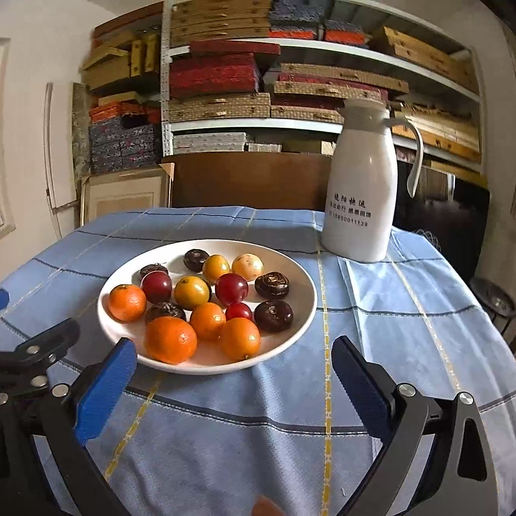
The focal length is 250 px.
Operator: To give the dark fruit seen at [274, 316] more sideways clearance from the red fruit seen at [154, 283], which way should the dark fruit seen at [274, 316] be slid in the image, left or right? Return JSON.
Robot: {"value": "right"}
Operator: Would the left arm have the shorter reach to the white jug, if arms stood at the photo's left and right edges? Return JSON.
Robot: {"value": "no"}
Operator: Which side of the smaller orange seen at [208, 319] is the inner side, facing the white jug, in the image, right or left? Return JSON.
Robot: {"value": "right"}
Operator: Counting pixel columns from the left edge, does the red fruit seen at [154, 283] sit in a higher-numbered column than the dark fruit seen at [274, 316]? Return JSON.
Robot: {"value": "no"}
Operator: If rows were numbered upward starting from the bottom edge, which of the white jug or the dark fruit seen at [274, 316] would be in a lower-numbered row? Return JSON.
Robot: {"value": "the dark fruit"}
